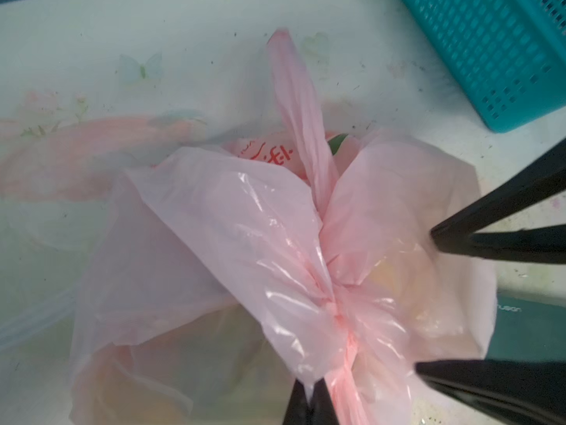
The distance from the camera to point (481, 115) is 29.6 cm.
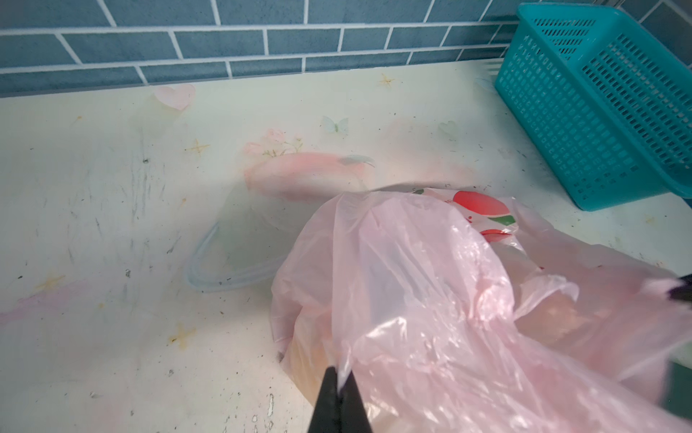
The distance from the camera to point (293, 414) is 22.9 cm.
